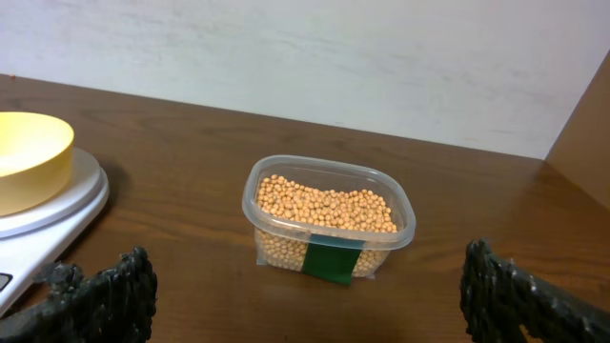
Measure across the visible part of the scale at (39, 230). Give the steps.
Actual span ≈ 4.6 cm
Opposite edges: (21, 211), (62, 251)
Apparent span = √((62 − 21)² + (251 − 211)²) = 57 px
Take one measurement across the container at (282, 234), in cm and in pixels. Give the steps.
Actual span ≈ 15.3 cm
Opposite edges: (242, 206), (414, 228)
Apparent span = √((414 − 242)² + (228 − 206)²) = 173 px
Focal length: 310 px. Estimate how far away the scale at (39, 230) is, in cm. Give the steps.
Distance = focal length × actual span ÷ apparent span = 310 × 4.6 ÷ 57 = 25.0 cm
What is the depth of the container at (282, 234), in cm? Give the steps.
Distance = focal length × actual span ÷ apparent span = 310 × 15.3 ÷ 173 = 27.4 cm
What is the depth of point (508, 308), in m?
0.07
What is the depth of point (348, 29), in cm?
53.8
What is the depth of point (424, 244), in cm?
36.5
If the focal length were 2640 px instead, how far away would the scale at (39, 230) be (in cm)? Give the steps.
Distance = focal length × actual span ÷ apparent span = 2640 × 4.6 ÷ 57 = 213.1 cm
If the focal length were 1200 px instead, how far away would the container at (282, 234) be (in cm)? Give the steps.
Distance = focal length × actual span ÷ apparent span = 1200 × 15.3 ÷ 173 = 106.1 cm
